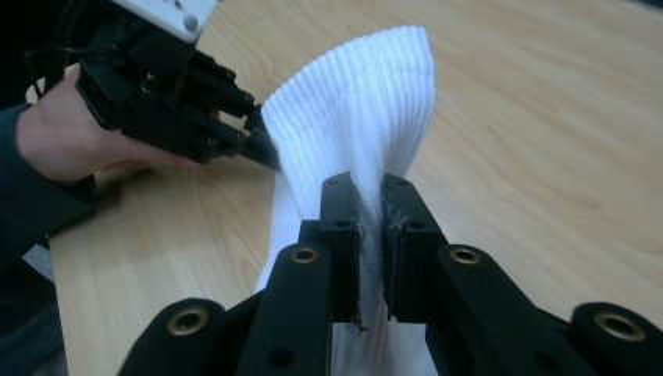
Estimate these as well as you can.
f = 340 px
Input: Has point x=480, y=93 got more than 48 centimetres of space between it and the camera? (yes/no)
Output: No
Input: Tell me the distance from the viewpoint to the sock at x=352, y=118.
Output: 0.108 metres
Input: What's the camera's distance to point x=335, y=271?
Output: 0.078 metres
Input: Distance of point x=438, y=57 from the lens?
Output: 0.342 metres
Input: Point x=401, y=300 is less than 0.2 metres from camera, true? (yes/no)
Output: Yes
